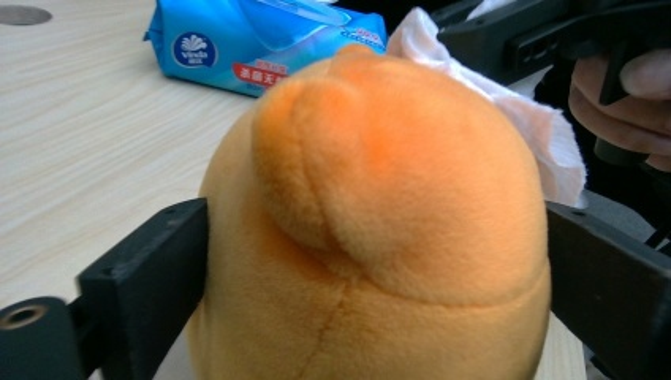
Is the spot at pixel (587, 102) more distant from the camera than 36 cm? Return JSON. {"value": false}
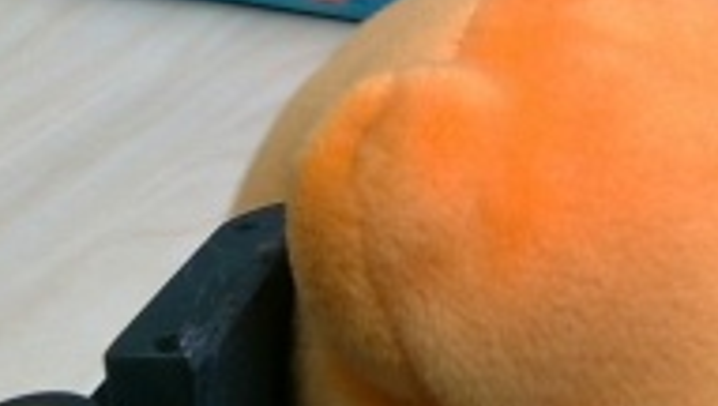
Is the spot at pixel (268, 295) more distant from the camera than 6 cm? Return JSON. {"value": true}
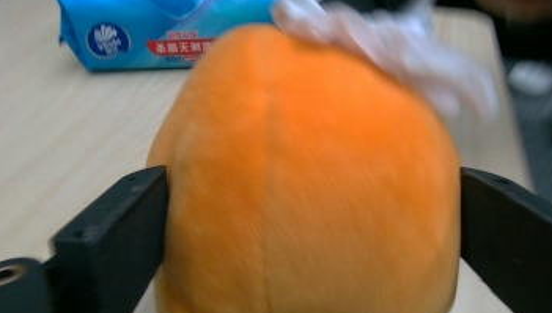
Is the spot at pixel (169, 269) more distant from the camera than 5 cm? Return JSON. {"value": true}
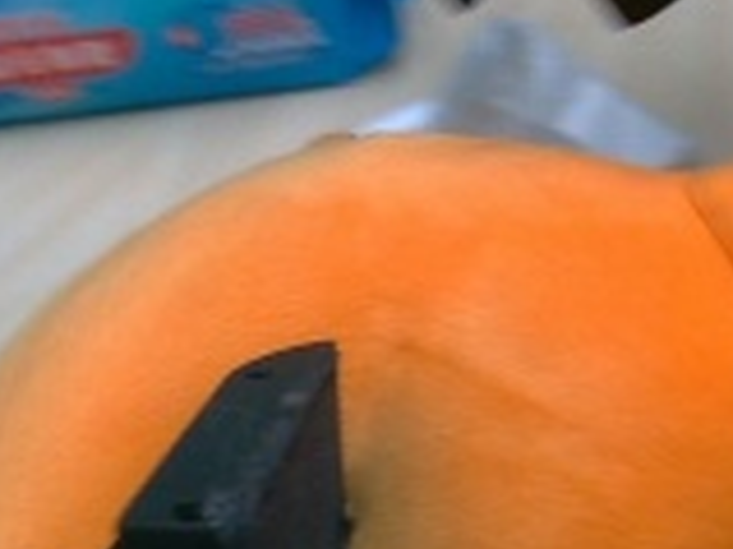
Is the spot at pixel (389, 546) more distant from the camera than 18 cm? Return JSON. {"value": false}
